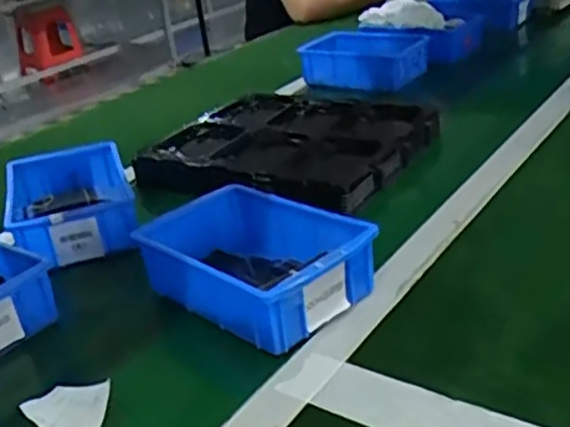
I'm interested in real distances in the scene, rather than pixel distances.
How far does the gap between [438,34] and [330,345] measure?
88.7cm

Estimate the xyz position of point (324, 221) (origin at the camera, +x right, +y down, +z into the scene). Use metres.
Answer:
(0.036, 0.007, 0.634)

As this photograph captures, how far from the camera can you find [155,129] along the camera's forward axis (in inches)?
59.04

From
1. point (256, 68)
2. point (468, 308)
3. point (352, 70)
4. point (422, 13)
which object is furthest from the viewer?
point (256, 68)

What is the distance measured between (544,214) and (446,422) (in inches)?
12.22

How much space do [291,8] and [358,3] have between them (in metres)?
0.180

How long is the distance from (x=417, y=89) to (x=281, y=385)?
863 millimetres

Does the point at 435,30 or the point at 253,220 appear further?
the point at 435,30

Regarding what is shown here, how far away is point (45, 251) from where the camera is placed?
0.727m

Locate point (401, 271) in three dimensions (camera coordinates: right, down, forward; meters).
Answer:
(0.107, 0.053, 0.646)

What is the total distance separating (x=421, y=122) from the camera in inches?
38.53

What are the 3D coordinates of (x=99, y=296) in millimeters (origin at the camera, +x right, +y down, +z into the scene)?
(-196, 87, 737)

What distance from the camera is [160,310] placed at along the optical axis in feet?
2.373

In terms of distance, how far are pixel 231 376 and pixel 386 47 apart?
78.8 centimetres

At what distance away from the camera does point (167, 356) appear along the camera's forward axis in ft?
2.272

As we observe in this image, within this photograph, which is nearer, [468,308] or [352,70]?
[468,308]

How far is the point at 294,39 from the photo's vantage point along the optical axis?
152.7 cm

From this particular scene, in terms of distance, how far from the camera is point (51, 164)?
885 mm

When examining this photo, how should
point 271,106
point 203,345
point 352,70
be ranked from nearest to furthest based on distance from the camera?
1. point 203,345
2. point 271,106
3. point 352,70

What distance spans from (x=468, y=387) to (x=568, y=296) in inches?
5.65

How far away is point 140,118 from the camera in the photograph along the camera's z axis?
148.5cm

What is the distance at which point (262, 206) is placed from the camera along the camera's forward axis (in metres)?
0.696

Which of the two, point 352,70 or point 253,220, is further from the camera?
point 352,70
